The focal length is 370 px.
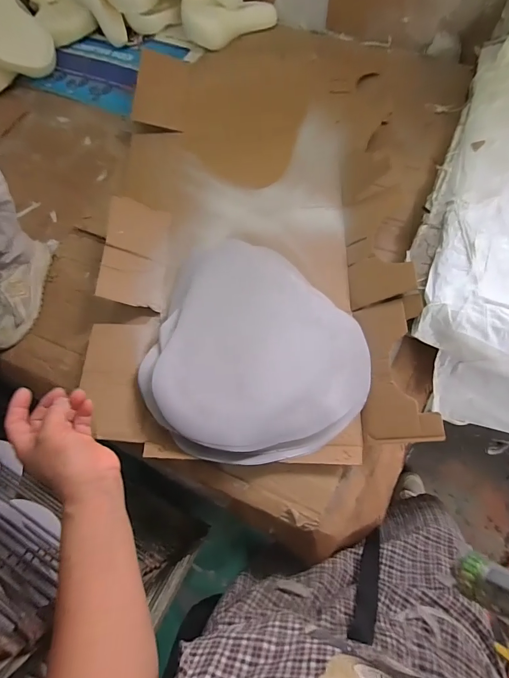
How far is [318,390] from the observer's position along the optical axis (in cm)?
59.3

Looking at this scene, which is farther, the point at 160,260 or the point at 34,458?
the point at 160,260

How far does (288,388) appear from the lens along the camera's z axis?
1.966ft

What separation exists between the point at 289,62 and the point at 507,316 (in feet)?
2.63

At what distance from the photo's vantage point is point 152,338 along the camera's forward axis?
68.7cm

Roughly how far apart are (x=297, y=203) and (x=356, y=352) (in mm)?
363

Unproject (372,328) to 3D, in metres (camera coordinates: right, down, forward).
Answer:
(0.208, -0.016, 0.648)

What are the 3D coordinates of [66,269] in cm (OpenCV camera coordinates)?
(-39.9, -14.5, 78.9)

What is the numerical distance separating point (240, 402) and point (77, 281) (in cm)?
43.6

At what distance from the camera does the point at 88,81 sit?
1015mm

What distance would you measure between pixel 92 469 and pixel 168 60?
102.3cm

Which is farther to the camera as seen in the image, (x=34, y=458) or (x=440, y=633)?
(x=440, y=633)

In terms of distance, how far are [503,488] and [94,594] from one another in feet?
4.09

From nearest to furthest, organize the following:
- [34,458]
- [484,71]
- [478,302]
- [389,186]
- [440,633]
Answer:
[34,458] → [440,633] → [478,302] → [389,186] → [484,71]

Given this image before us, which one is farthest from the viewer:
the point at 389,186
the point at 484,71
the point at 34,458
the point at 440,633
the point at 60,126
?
the point at 60,126

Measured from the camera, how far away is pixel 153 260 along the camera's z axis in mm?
732

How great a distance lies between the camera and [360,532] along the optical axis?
57.9 centimetres

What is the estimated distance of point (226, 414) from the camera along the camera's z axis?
0.58 metres

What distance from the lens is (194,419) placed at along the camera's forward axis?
22.46 inches

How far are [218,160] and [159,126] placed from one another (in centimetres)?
17.7

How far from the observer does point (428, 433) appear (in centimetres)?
53.2

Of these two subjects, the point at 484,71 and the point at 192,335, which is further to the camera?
the point at 484,71

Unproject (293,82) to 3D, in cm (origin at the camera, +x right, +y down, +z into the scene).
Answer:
(9.2, -60.9, 91.0)
